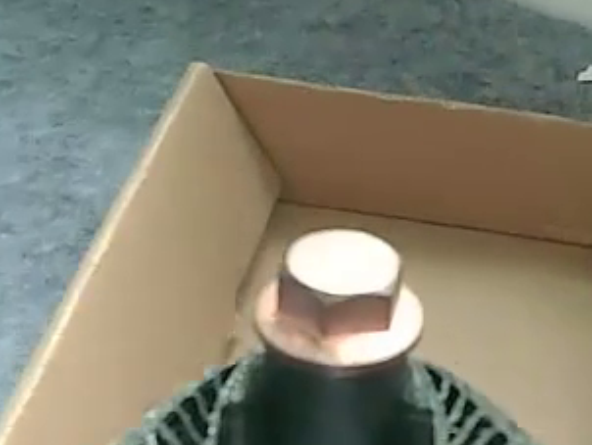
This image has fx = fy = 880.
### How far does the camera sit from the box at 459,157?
Approximately 10 inches.

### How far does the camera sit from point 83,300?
Approximately 8 inches.

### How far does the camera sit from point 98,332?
Approximately 8 inches.

